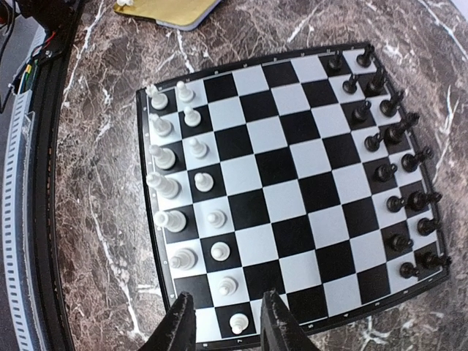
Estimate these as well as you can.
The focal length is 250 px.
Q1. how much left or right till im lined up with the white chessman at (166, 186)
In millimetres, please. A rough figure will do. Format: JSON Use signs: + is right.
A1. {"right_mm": -52}

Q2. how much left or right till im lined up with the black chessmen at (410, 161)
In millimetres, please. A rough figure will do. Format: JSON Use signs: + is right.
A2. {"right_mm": 170}

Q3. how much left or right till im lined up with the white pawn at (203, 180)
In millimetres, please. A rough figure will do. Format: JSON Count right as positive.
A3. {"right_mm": -21}

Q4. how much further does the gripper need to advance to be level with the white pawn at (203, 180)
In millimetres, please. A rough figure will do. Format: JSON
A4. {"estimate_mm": 132}

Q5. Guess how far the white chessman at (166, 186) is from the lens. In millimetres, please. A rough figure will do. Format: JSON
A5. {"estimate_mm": 207}

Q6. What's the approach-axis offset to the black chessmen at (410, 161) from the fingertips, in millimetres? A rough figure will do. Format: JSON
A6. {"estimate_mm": 117}

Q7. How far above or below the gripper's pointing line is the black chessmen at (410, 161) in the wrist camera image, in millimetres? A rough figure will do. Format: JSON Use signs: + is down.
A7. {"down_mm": -17}

